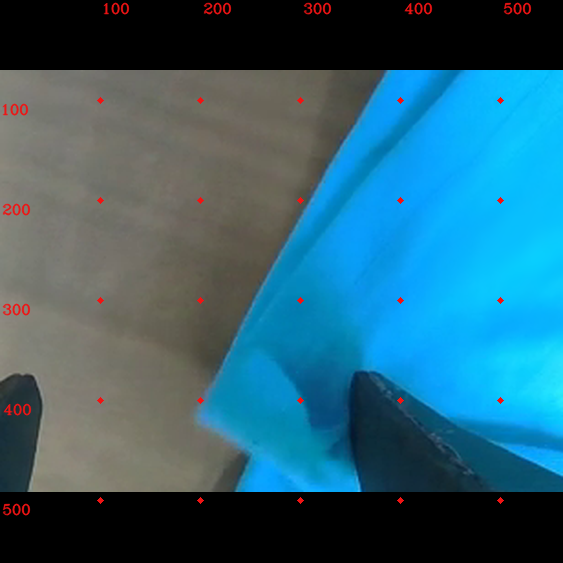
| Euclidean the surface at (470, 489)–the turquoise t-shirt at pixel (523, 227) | 73 mm |
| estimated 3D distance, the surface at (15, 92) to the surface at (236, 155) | 51 mm |
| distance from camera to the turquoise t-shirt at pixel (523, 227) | 148 mm |
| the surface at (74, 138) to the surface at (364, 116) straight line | 62 mm |
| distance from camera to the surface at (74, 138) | 153 mm |
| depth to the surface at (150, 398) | 169 mm |
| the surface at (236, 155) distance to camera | 151 mm |
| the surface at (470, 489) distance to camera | 89 mm |
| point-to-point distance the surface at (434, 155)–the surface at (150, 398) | 84 mm |
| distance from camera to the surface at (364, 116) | 145 mm |
